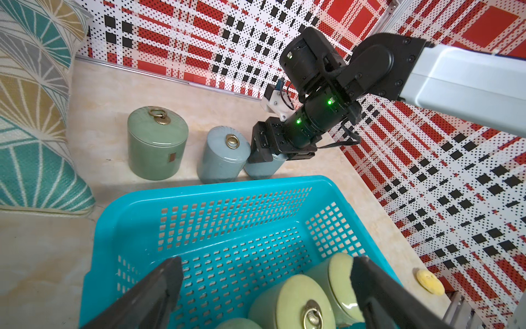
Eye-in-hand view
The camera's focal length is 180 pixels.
Query: I need to know whether the turquoise basket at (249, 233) is less than 40 cm from the hand's fingertips.
Result: Yes
Query: I'm trying to aim at the grey-green tea canister at (157, 129) — tell me the sideways and up/down shift. Answer in cm. A rough figure will do.
Result: left: 16, up: 1
Query: Please report the distance between the lens and the grey-green tea canister at (157, 129). Answer in cm. A rough figure will do.
Result: 27
